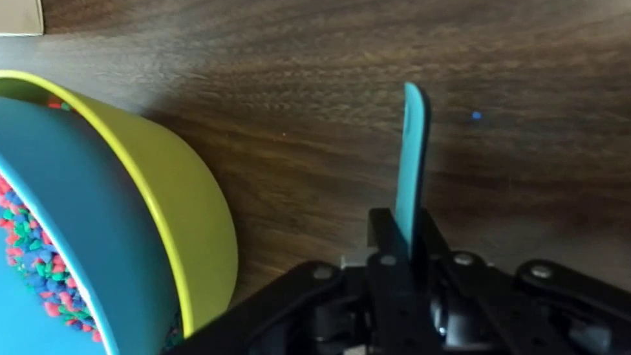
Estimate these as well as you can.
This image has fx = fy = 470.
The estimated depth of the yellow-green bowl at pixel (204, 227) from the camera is 0.196 meters.
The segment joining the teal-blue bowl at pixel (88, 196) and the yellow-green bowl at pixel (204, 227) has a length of 0.049 meters.
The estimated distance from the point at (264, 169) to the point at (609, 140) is 0.139 meters.
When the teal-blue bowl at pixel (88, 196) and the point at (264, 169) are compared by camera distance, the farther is the point at (264, 169).
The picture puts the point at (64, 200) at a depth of 0.150 meters.
